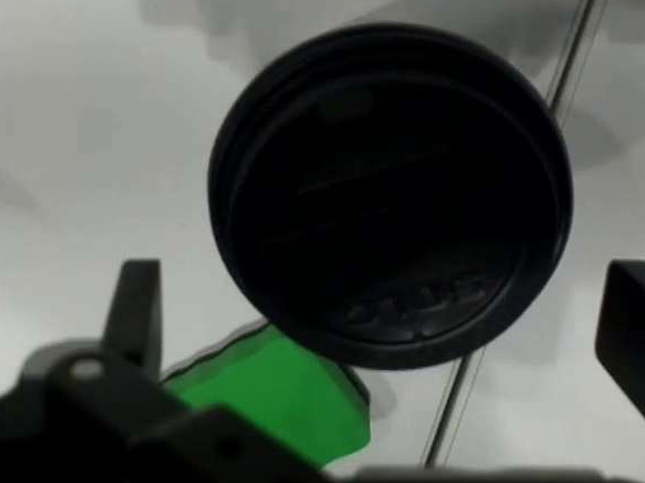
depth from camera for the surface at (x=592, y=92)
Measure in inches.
Roughly 11 in from the viewpoint.
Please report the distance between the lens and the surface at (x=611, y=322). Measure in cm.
It's about 16 cm away.
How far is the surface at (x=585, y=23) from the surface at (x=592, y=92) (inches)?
That's roughly 1 in.
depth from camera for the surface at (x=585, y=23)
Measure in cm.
Estimated at 26 cm.
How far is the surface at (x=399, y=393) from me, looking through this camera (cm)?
Looks like 32 cm.
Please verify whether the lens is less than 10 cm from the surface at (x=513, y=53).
No.
